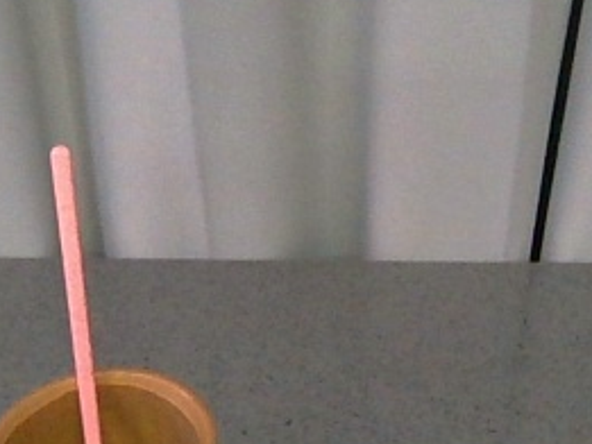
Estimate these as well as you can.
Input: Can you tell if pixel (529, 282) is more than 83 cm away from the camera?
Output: no
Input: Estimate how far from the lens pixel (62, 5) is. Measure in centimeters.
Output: 59.9 cm
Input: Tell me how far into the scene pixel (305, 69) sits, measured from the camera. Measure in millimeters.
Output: 614 mm
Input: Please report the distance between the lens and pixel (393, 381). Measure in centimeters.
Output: 54.7 cm
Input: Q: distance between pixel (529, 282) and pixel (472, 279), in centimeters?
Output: 4.0 cm
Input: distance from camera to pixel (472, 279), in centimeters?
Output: 64.6 cm
